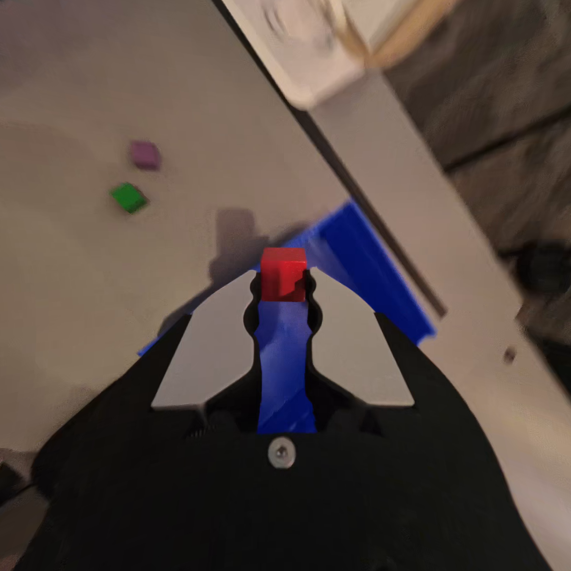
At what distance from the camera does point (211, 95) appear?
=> 33.3 cm
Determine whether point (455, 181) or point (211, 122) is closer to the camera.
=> Point (211, 122)
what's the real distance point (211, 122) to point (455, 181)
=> 149.3 cm
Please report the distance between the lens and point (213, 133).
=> 33.5 cm
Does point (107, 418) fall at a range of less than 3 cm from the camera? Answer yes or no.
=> No
